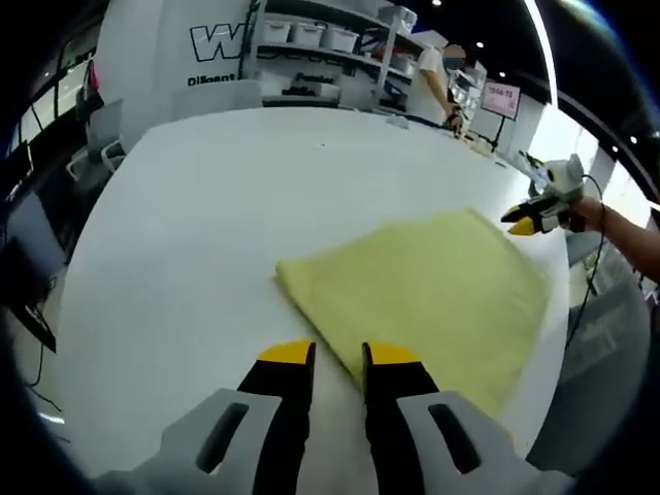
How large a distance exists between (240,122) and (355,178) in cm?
46.8

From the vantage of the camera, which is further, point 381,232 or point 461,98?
point 461,98

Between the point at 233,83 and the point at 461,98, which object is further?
the point at 461,98

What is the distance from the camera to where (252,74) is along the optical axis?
1.364 meters

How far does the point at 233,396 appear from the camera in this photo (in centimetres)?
5.5

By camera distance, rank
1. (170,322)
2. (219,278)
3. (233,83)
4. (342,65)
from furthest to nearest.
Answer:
1. (342,65)
2. (233,83)
3. (219,278)
4. (170,322)

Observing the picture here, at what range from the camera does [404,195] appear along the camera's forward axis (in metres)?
0.324

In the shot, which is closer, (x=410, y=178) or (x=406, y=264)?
(x=406, y=264)

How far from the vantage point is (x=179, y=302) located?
0.449 ft

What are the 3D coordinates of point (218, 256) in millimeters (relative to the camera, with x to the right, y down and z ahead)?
(-106, 8, 178)

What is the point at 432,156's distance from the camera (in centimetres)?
57.5

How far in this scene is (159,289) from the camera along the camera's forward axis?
0.139 meters

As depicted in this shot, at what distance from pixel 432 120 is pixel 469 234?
1.494 metres

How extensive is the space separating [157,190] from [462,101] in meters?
4.610

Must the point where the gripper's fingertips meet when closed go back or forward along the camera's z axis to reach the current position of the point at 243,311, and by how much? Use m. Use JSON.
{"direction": "forward", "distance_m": 0.022}

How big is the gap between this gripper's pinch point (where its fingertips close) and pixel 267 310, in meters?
0.054

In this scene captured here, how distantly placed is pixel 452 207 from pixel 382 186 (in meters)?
0.129

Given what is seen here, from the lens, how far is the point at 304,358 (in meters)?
0.088

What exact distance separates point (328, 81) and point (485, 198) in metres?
2.770

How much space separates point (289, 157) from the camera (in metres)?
0.362

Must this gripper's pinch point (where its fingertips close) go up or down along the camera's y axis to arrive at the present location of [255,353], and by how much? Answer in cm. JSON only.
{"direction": "down", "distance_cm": 1.9}

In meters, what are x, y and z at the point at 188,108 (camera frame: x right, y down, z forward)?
(-0.640, -0.605, 0.649)

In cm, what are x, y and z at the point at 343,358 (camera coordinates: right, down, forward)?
(0.6, 7.2, 13.0)

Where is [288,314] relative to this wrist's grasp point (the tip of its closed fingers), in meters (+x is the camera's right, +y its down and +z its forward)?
(-0.032, -0.002, 0.029)

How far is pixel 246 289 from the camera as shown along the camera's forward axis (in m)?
0.161

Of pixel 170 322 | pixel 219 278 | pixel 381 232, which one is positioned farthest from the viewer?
pixel 381 232

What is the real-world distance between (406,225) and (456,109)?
1.534 meters
